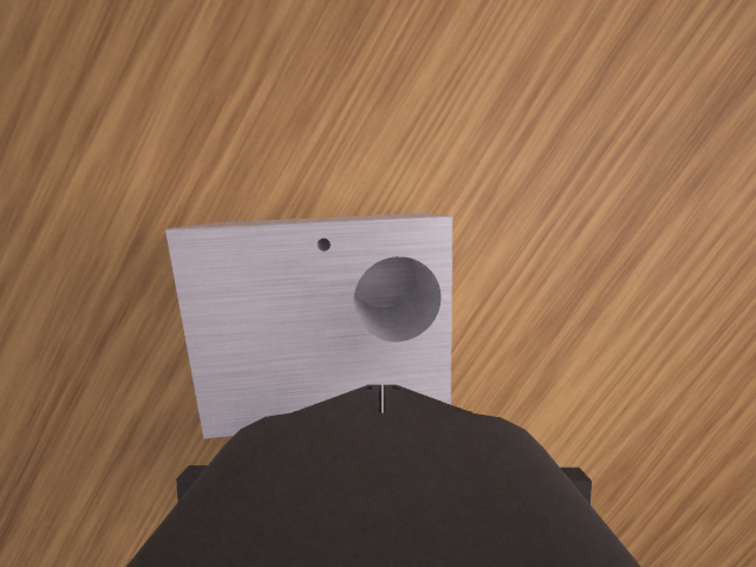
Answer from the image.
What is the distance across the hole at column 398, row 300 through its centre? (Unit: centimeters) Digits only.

3.9

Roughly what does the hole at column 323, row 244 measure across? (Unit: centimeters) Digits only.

0.5

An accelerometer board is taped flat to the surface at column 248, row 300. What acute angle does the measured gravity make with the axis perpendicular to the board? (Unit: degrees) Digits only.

0

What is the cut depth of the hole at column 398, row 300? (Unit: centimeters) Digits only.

5.4

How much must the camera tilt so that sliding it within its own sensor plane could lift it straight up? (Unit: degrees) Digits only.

76

